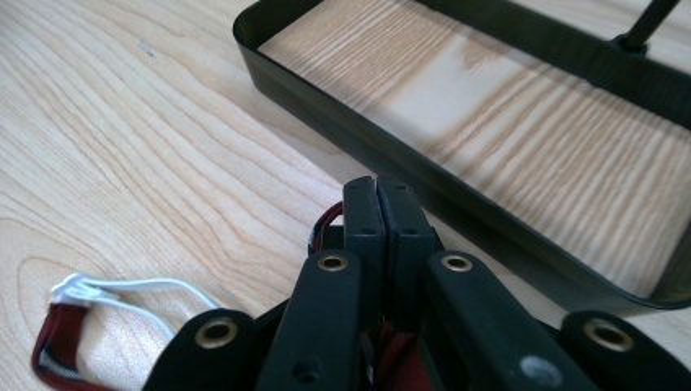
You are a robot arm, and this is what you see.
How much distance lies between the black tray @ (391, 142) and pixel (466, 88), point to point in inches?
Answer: Best guess: 2.4 inches.
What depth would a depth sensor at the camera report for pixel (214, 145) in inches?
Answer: 6.6 inches.
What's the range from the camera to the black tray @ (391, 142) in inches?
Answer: Approximately 5.0 inches.
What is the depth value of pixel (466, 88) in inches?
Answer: The camera is 6.4 inches from pixel (466, 88).
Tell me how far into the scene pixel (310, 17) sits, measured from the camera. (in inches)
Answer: That's 7.6 inches.
